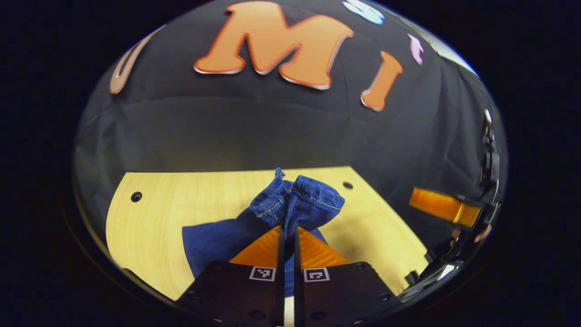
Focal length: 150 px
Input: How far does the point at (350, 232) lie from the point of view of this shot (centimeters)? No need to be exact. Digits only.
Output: 35
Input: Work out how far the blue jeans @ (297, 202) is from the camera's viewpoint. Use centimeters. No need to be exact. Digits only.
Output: 14
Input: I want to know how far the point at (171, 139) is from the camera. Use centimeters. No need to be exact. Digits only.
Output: 33
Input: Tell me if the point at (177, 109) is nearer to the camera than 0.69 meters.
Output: Yes
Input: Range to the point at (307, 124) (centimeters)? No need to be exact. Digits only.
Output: 43
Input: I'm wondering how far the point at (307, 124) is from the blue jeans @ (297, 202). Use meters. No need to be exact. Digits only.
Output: 0.35
